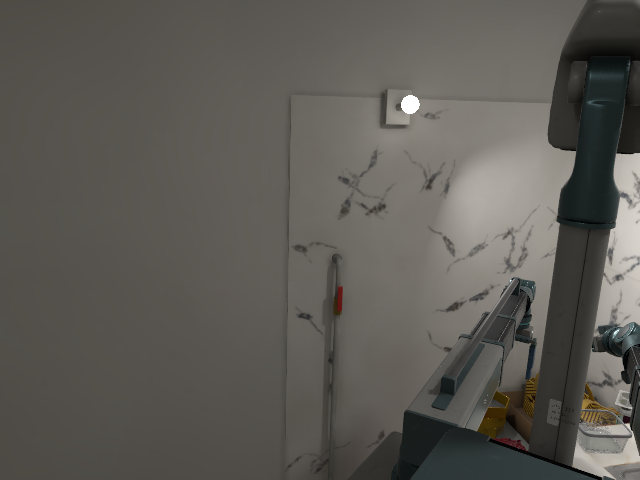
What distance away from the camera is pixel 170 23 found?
1.739 m

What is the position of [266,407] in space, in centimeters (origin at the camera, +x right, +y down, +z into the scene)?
(-20.8, 65.2, 213.9)

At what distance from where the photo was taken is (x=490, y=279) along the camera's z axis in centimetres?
219.4

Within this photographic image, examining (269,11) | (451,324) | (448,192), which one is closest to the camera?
(269,11)

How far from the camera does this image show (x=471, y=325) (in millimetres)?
2228

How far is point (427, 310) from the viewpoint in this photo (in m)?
2.170

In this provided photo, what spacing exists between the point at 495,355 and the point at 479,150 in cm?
120.9

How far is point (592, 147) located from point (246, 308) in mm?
1593

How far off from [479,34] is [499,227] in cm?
72.1

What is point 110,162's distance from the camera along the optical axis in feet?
5.918

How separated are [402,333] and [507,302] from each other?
34.79 inches

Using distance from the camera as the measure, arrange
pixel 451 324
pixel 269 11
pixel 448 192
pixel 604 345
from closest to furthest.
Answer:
pixel 604 345, pixel 269 11, pixel 448 192, pixel 451 324

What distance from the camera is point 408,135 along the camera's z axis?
197.9cm

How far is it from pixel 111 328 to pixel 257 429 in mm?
688

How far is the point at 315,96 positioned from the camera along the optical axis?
6.163ft

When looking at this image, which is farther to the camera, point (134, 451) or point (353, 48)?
point (134, 451)

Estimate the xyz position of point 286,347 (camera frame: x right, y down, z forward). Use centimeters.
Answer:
(-12.8, 41.0, 209.4)

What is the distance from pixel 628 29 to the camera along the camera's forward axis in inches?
20.65

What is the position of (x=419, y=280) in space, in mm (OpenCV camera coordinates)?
(386, 157, 2130)

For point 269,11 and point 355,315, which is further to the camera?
point 355,315

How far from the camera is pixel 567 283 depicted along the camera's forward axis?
614mm

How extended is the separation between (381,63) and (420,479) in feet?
5.196

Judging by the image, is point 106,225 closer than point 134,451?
Yes
